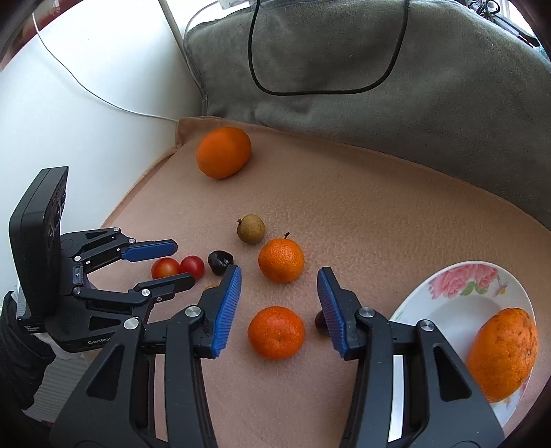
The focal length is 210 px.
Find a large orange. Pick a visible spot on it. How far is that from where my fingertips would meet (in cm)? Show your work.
Where the fingertips would meet: pixel (278, 276), depth ≈ 12.9 cm
Large orange: pixel (282, 257), depth ≈ 15.8 cm
Forward = object depth - fingertip depth = 15.8 - 12.9 = 2.9 cm
Right of the fingertips ≈ 0.3 cm
Down from the fingertips ≈ -0.7 cm
Straight-line distance = √(forward² + right² + down²) = √(2.9² + 0.3² + (-0.7)²) = 3.0 cm
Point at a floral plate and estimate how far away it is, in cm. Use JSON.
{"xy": [448, 302], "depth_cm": 11.1}
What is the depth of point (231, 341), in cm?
15.4
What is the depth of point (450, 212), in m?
0.160
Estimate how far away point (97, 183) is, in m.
0.259
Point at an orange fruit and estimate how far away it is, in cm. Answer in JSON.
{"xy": [276, 330], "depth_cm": 12.6}
